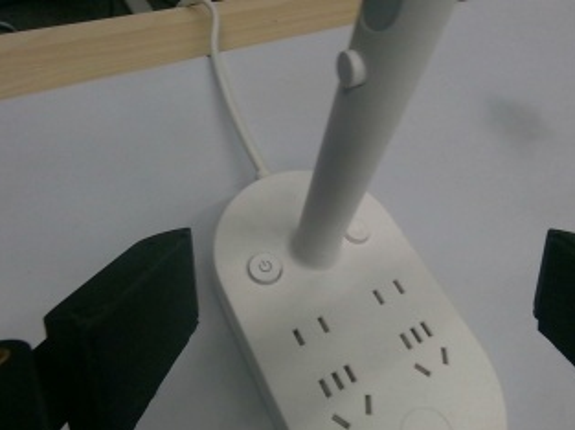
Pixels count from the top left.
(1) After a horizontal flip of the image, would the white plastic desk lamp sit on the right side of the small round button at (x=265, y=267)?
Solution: No.
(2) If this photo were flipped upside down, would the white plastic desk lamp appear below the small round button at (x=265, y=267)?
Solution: No.
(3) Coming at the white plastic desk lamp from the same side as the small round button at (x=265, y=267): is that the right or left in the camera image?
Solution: Left.
